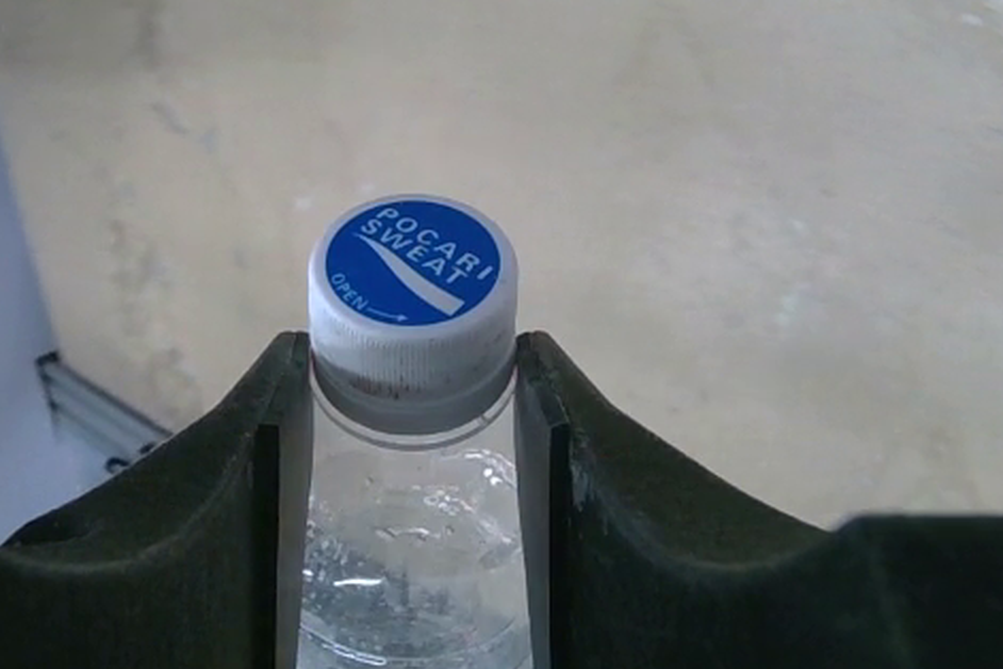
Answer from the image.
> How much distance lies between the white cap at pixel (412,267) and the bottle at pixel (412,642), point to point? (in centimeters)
6.0cm
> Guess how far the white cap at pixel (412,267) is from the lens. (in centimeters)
12.6cm
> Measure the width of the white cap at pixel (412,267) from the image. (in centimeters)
2.8cm
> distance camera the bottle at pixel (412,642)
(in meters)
0.141m
